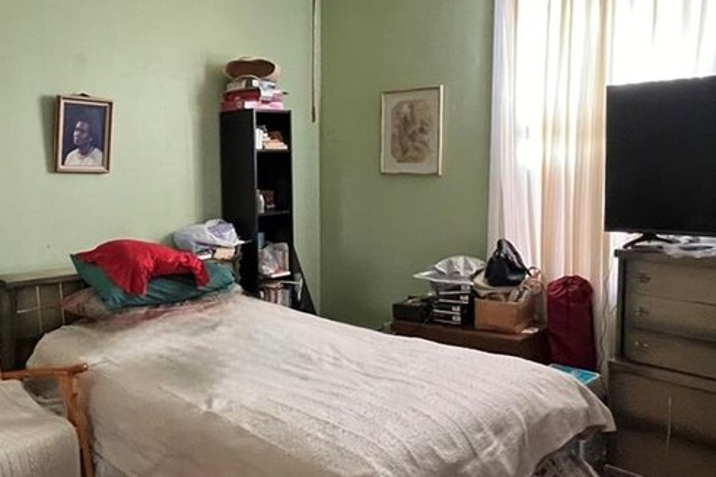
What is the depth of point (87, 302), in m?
3.053
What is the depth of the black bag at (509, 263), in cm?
331.8
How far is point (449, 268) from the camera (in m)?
3.557
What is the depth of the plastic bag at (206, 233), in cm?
369.9
